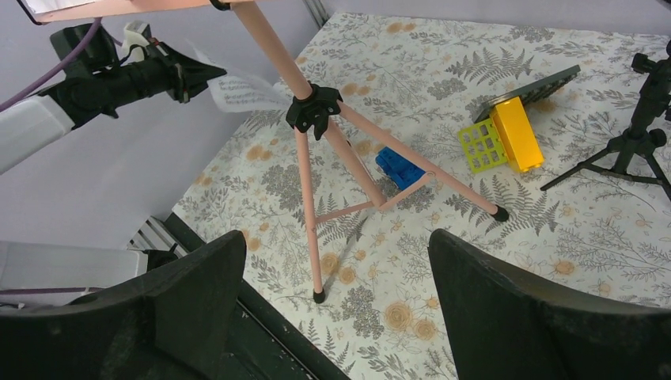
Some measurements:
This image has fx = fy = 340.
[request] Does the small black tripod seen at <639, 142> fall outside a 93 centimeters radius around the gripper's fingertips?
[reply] nope
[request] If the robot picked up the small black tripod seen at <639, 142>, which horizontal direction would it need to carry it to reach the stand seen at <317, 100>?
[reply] left
